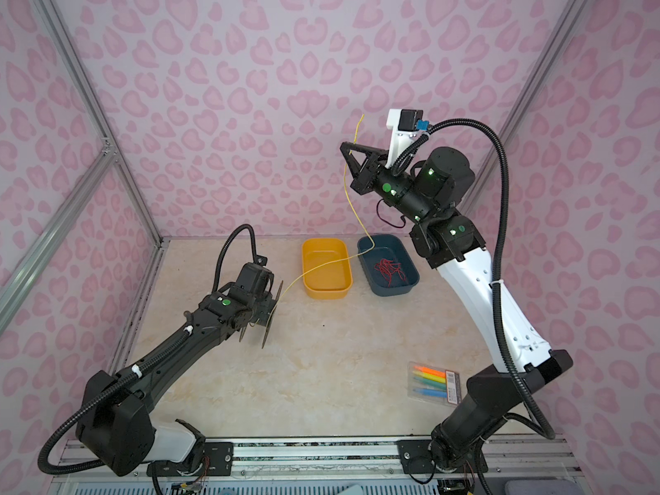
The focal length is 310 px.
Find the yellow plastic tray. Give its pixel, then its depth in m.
(326, 267), 0.782 m
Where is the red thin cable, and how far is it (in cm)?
(387, 267), 107.7 cm
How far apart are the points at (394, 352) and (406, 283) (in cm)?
26.7
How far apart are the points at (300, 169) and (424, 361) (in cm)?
71.6
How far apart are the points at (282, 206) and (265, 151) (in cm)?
22.5
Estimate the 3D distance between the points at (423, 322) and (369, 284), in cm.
20.8
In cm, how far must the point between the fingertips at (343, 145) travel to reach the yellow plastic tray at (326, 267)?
30.5
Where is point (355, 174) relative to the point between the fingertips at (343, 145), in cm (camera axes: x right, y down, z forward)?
2.0, 6.1, -1.8
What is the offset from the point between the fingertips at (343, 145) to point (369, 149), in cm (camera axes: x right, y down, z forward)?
3.7, 2.6, -4.9
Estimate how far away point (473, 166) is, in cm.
103.1
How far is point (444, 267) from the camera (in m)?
0.484
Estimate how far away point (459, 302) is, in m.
1.032
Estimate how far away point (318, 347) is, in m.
0.939
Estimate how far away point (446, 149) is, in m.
0.456
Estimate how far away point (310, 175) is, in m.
1.061
